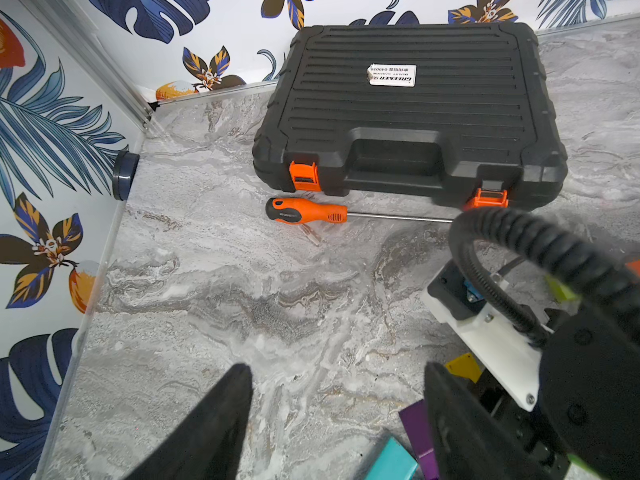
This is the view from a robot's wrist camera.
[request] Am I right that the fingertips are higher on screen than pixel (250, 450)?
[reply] Yes.
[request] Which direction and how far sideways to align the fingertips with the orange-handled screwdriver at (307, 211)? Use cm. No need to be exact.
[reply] From here, 4 cm to the left.
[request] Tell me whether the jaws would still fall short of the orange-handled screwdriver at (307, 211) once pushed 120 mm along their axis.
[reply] yes
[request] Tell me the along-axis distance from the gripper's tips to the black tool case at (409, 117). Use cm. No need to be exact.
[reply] About 29 cm.
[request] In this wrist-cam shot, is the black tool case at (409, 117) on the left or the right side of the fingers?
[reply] Right, judging by the image.
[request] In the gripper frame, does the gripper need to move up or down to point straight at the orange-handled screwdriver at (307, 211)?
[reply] Shift down.
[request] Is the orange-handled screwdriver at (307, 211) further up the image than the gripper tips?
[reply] Yes.
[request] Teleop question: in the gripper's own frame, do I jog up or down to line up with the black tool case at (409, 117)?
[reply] Shift up.
